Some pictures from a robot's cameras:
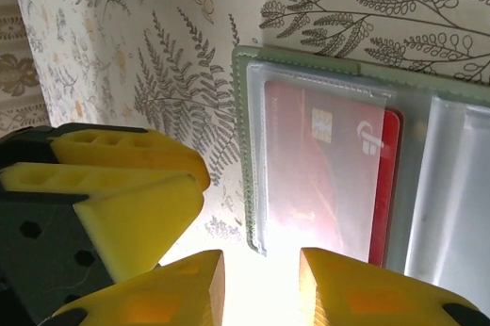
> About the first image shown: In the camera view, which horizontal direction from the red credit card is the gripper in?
left
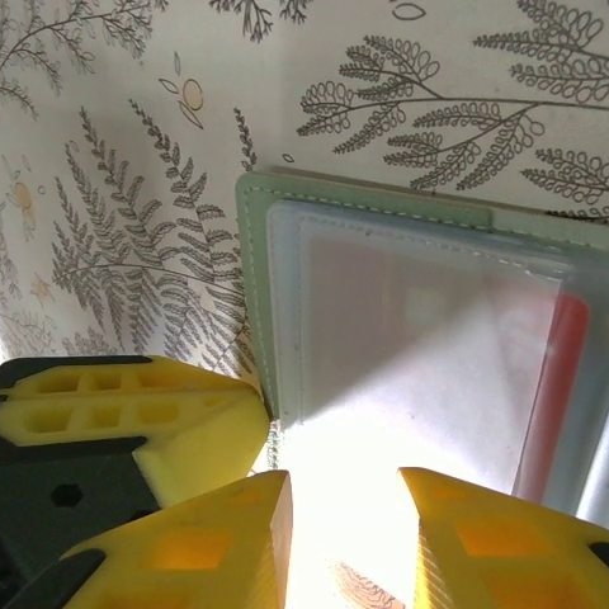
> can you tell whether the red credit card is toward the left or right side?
right
